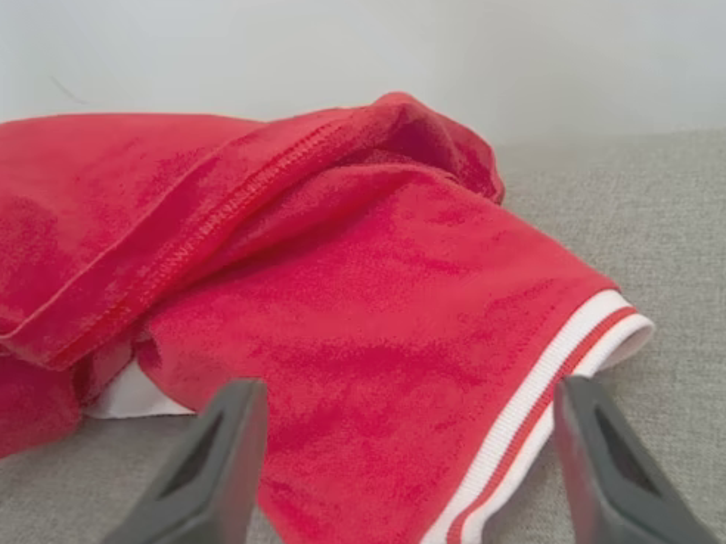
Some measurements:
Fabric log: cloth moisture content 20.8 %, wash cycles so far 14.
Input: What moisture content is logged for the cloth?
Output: The cloth's logged moisture content is 20.8 %.
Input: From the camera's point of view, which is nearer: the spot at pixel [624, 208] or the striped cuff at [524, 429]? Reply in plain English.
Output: Out of the spot at pixel [624, 208] and the striped cuff at [524, 429], closest to the camera is the striped cuff at [524, 429].
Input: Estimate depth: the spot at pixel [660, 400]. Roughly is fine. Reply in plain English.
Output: The range from the camera to the spot at pixel [660, 400] is 18 cm.
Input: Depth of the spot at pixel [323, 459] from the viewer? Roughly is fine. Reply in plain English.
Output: From the lens, the spot at pixel [323, 459] is about 18 cm away.
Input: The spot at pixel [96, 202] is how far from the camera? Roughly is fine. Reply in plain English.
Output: The z-distance from the camera to the spot at pixel [96, 202] is 20 cm.
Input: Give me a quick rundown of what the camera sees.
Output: A crumpled red garment with a white, red-striped ribbed edge is lying on a grey woven-looking surface. Behind it is a plain pale background. Two grey gripper fingers reach in from the bottom of the frame.
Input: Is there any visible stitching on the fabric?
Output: Yes, along a seam.
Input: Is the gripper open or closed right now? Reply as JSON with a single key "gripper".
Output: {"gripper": "open"}
